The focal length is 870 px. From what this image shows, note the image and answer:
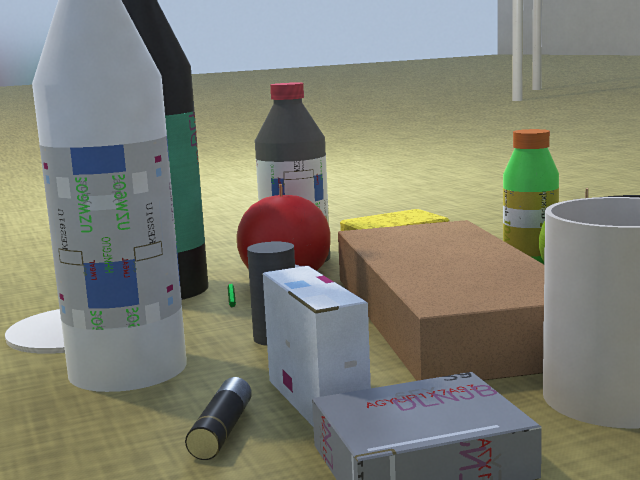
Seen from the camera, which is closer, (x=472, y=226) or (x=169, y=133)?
(x=169, y=133)

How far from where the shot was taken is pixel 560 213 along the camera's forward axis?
492mm

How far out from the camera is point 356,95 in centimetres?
283.0

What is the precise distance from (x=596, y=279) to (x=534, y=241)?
0.966 feet

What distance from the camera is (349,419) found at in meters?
0.415

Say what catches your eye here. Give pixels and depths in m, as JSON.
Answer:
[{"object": "bottle", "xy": [528, 190], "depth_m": 0.722}]

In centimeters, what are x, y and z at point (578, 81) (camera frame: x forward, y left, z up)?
(297.7, -88.4, 54.2)

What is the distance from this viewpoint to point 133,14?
67.0 centimetres

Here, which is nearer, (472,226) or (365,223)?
(472,226)

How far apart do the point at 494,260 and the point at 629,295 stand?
0.612 ft

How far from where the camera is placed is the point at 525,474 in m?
0.403

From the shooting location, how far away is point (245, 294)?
0.718 meters

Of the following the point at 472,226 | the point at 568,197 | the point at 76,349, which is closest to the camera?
the point at 76,349

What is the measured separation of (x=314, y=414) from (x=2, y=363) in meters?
0.258

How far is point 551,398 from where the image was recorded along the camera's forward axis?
480 millimetres

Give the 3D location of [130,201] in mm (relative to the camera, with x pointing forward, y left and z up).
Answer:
(510, 111, 23)

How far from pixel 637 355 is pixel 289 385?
0.189m

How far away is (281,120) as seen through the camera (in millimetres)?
773
